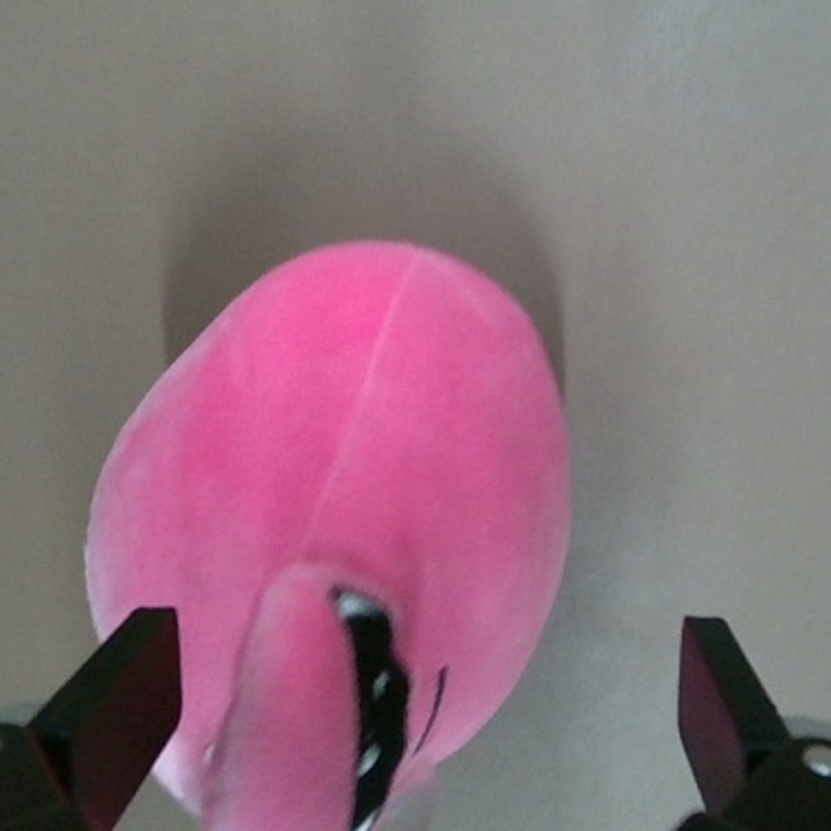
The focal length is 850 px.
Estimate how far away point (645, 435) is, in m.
0.302
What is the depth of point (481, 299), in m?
0.236
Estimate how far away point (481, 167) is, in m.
0.285
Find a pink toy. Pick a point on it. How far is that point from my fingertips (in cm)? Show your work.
Where the fingertips would meet: at (431, 668), depth ~ 16.4 cm
Pink toy: at (338, 490), depth ~ 18.9 cm
Ahead = object depth - fingertip depth = 18.9 - 16.4 = 2.5 cm
Right of the fingertips ~ -2.2 cm
Down from the fingertips ~ -3.0 cm
Total distance = sqrt(ahead**2 + right**2 + down**2) = sqrt(2.5**2 + (-2.2)**2 + (-3.0)**2) = 4.5 cm
